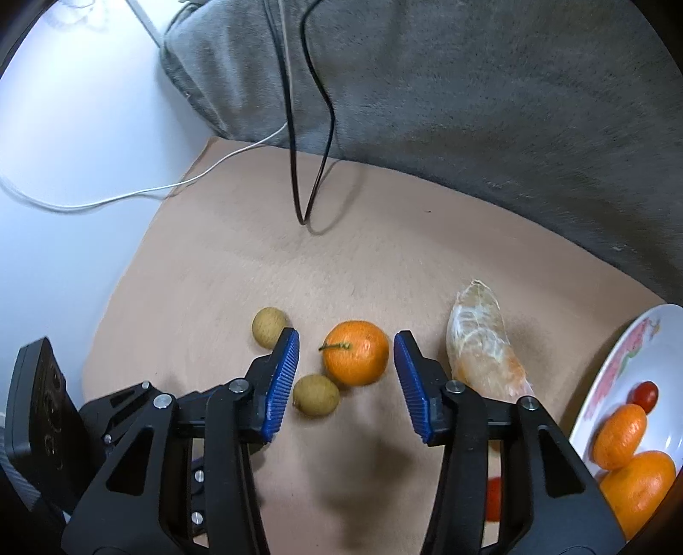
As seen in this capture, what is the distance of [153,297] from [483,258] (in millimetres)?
306

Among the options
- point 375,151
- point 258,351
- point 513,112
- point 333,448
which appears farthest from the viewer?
point 375,151

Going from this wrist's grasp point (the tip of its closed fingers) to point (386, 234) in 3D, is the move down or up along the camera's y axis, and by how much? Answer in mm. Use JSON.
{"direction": "up", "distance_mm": 61}

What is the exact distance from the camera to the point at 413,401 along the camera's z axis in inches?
3.04

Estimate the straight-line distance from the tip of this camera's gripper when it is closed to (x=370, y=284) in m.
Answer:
0.050

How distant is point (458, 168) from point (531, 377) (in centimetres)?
14.3

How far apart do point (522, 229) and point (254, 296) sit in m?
0.202

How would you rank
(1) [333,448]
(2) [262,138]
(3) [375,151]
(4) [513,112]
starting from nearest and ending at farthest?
(4) [513,112], (1) [333,448], (3) [375,151], (2) [262,138]

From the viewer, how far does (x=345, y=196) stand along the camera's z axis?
8.05 inches

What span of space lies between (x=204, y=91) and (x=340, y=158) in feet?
0.603

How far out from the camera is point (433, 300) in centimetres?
15.2

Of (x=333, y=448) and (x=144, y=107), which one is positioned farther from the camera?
(x=144, y=107)

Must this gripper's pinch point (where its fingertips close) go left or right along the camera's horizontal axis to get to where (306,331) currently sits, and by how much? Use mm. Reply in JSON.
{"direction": "left", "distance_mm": 25}

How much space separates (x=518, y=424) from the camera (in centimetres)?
5.3

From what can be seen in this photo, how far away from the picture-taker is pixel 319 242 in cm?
19.3

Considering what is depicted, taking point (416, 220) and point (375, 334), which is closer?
point (375, 334)

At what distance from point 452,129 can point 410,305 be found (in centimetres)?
11.2

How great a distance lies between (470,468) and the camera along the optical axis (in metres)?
0.040

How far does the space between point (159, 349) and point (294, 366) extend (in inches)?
7.16

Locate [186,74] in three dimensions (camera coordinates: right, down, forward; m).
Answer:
(-0.175, -0.219, 0.193)

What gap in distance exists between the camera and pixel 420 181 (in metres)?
0.191

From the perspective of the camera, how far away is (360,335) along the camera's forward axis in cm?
13.1

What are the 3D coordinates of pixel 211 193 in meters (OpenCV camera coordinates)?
(-0.152, -0.088, 0.267)

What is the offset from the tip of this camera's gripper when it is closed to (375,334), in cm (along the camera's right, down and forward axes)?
(1.5, -0.3, 0.4)

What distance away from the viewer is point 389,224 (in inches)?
7.18

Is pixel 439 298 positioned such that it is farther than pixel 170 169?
No

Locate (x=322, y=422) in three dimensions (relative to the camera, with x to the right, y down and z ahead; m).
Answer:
(-0.013, 0.092, 0.140)
